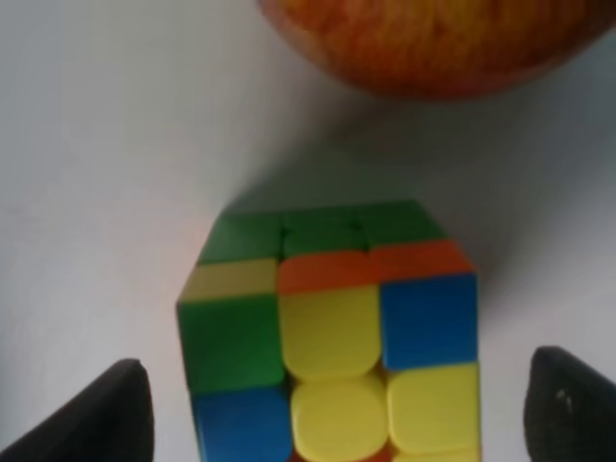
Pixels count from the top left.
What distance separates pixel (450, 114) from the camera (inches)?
approx. 6.1 inches
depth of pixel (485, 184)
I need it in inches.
approx. 6.4 inches
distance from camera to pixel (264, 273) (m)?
approx. 0.117 metres
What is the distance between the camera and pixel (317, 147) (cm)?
approx. 15.6 centimetres
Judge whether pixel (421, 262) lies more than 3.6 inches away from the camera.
yes
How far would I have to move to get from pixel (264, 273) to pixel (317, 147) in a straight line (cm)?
approx. 5.1 centimetres
